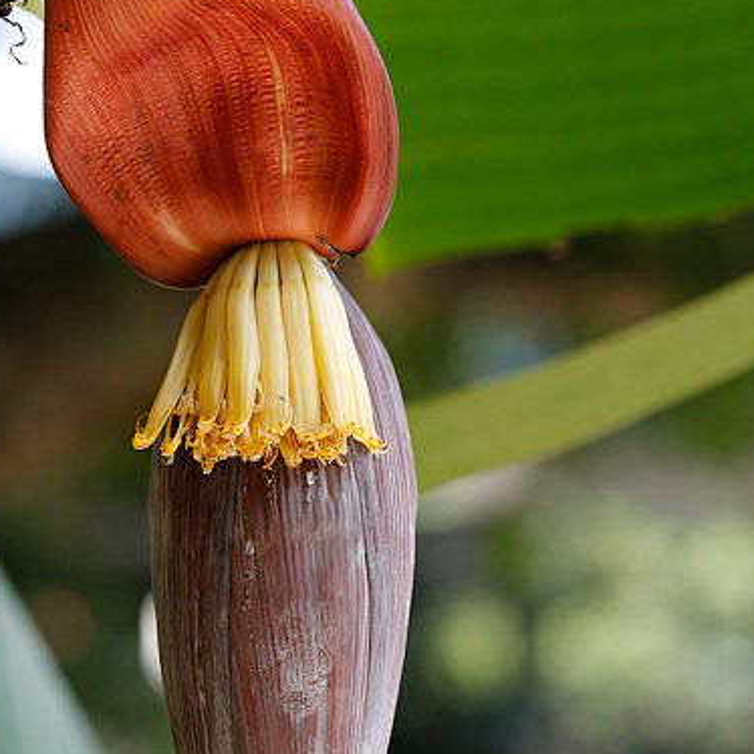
To fit around the flower stamen cluster seen at (265, 367), the fingers should spread 0.063 m.
The depth of the purple-brown pod seen at (283, 678) is 0.592 m.
